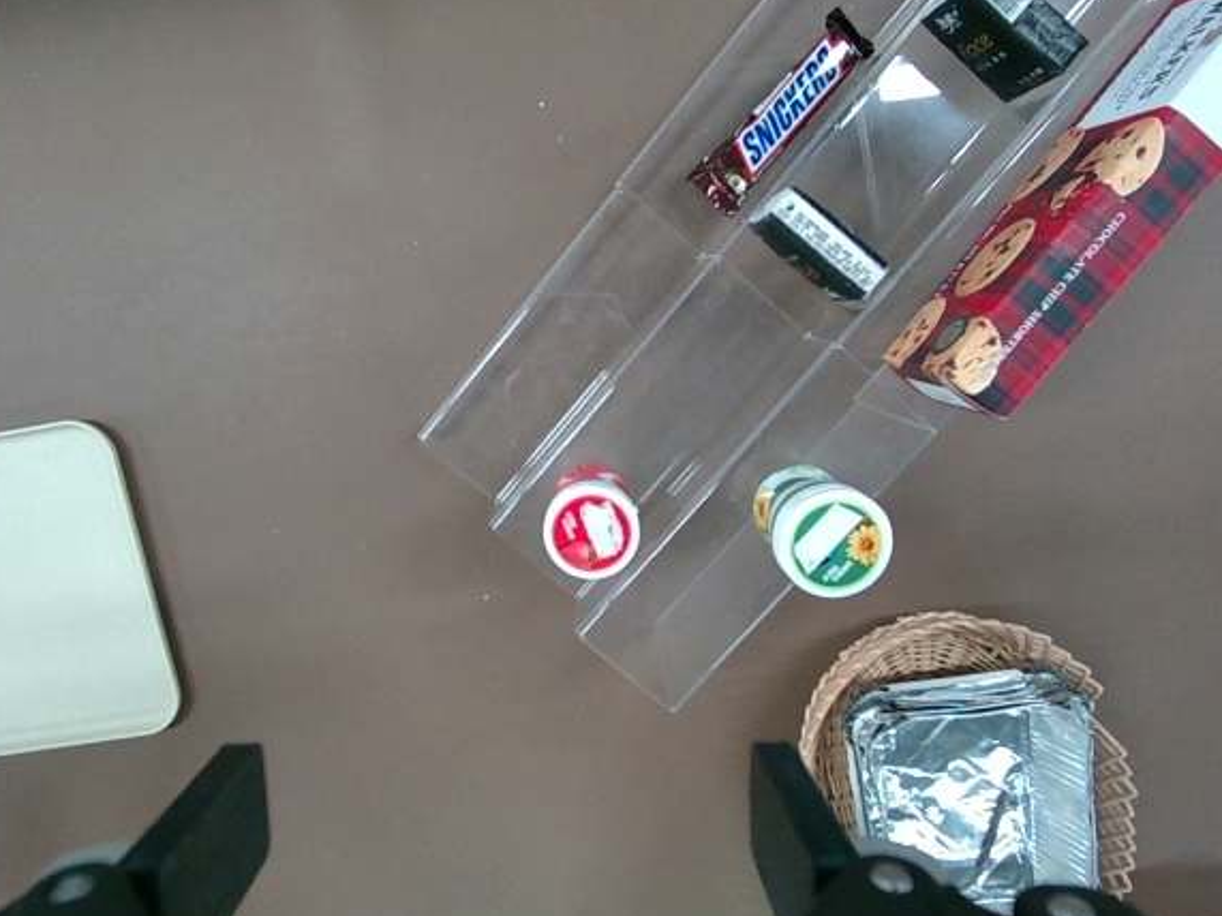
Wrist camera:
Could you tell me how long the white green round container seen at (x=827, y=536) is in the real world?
roughly 7.8 cm
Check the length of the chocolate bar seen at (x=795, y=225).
roughly 7.4 cm
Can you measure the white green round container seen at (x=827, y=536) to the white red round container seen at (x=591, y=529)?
roughly 11.5 cm
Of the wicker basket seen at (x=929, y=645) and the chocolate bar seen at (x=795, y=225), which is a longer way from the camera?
the wicker basket
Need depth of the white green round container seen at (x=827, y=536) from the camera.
roughly 39.5 cm
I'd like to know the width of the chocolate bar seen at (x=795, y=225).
roughly 3.2 cm
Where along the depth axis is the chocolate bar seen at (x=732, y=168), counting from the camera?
roughly 47.2 cm
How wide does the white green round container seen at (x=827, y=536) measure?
roughly 5.0 cm
